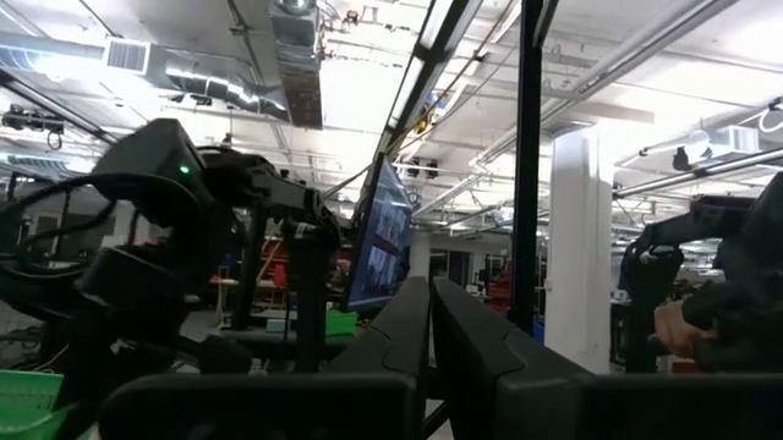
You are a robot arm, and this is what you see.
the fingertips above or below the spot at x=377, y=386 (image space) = above
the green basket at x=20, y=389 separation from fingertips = 0.385m
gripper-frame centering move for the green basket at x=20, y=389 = left: 0.308m and down: 0.175m
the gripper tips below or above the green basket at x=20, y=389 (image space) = above
